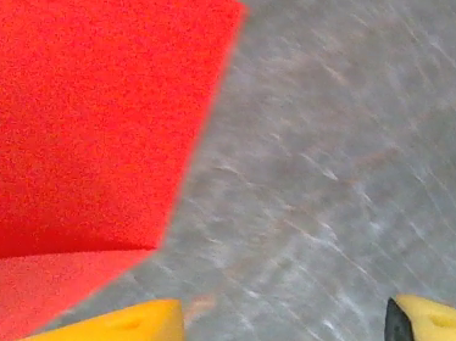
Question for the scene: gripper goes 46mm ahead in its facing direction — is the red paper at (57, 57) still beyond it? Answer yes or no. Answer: Yes
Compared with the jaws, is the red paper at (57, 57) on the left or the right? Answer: Left
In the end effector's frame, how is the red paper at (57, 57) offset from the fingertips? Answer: Left: 68mm; up: 33mm; forward: 72mm
